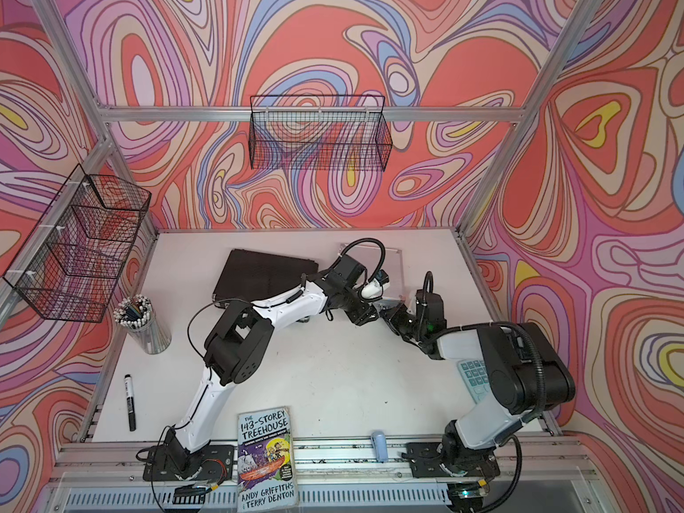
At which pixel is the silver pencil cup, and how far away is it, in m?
(140, 320), 0.790 m
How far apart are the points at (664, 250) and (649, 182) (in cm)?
13.0
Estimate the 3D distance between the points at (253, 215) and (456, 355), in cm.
81.6
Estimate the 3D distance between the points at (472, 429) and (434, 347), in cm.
16.8
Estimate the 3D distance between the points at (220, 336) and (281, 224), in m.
0.739
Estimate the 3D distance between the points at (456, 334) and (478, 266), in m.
0.634
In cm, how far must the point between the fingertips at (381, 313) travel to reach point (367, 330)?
6.9
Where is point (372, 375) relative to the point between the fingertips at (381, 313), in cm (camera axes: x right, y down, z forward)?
-5.1, 15.3, -10.1
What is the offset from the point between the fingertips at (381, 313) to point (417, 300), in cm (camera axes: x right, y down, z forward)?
3.9, -6.3, -18.9
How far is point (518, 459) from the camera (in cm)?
71.2
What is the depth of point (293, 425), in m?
0.805
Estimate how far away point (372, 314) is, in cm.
83.0
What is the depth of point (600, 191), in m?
0.698
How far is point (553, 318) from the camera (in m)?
0.828
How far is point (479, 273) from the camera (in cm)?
115.3
